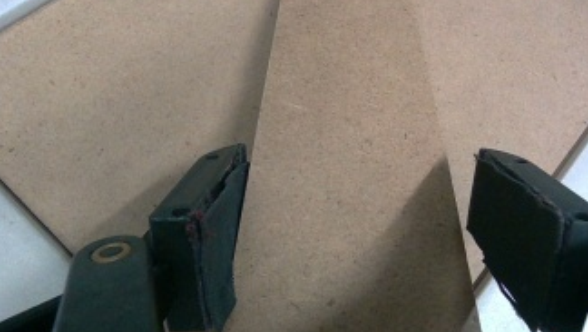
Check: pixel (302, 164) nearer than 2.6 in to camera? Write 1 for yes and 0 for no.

0

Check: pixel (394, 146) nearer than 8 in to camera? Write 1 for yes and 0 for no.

1

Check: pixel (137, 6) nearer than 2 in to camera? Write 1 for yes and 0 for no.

0

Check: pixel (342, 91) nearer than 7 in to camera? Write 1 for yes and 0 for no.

1

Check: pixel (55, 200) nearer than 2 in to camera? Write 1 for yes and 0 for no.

0

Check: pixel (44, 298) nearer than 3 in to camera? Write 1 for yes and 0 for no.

0

